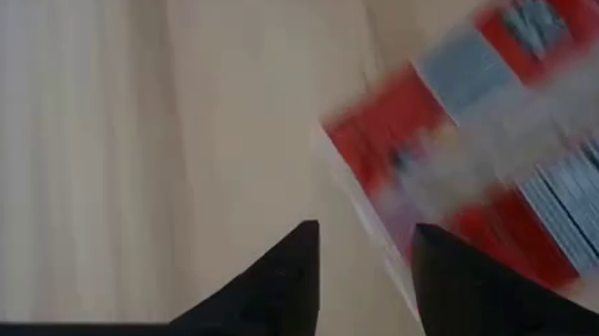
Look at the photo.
- What's the camera depth reading for the point at (170, 113)?
[A] 327 millimetres [B] 682 millimetres [C] 473 millimetres [D] 227 millimetres
- D
- Find the depth of the point at (302, 294).
[A] 36 millimetres [B] 8 millimetres [C] 79 millimetres [D] 16 millimetres
- C
- How distant is the point at (57, 142) from the point at (302, 294)?
[A] 228 millimetres [B] 56 millimetres [C] 113 millimetres [D] 28 millimetres
- A
- How far does the point at (6, 60) lie from the point of view of this shot?
[A] 152 millimetres [B] 569 millimetres [C] 294 millimetres [D] 79 millimetres
- C
- Find the distance between the point at (283, 80) and the camera.
[A] 749 millimetres [B] 389 millimetres [C] 201 millimetres [D] 1445 millimetres
- C
- How far does the point at (233, 270) lie from the point of view of this shot?
[A] 524 millimetres [B] 118 millimetres [C] 194 millimetres [D] 319 millimetres
- C
- Estimate depth: the point at (57, 142).
[A] 565 millimetres [B] 257 millimetres [C] 117 millimetres
- B
